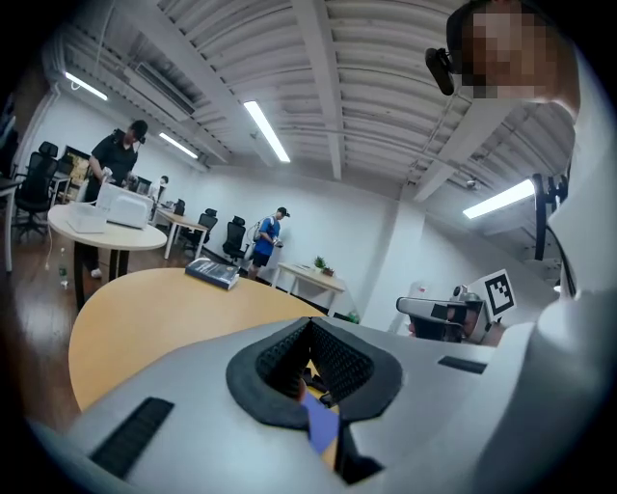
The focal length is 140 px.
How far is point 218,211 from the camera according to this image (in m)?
3.702

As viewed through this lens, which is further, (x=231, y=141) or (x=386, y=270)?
(x=231, y=141)

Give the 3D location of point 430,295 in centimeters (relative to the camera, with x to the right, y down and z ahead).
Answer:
(241.8, 97.8, 235.1)

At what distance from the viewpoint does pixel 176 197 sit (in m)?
3.853

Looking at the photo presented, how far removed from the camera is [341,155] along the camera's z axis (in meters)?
2.301

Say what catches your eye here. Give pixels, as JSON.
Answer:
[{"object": "blue book", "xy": [320, 425]}]

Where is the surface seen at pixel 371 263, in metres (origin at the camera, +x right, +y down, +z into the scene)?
(1.207, 0.330, 2.701)

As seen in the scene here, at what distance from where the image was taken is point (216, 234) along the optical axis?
3.640m

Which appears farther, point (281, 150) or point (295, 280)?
point (295, 280)

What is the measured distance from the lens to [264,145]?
277.7cm

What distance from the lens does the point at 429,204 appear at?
8.058 feet

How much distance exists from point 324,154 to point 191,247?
12.468ft

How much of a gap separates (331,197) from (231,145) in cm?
312.8

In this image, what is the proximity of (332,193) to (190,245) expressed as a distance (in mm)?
3800

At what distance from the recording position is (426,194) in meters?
2.025

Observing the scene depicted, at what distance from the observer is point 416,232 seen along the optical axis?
2.351m

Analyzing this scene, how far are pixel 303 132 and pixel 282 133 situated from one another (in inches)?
17.71

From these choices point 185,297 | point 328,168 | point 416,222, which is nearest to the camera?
point 185,297
